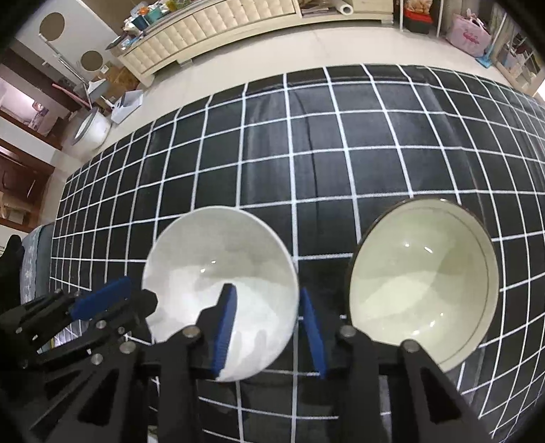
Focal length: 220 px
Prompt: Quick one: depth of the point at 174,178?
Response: 230 mm

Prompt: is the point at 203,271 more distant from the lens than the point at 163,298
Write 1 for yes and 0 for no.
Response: 1

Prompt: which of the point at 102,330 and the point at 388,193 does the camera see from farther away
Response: the point at 388,193

